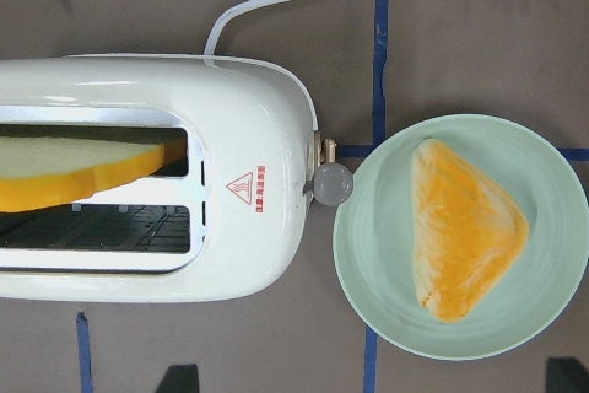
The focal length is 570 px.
How far does the hand have to reach forward to get level with the grey knob?
Answer:
6.3 inches.
How far does the hand have to reach forward to get level with the white toaster?
Answer:
5.5 inches.
up or down in the cam view to aim at the grey knob
Answer:
Up.
Which direction and how far sideways to align the fingertips with the white toaster?
Answer:
2.9 inches to the left.
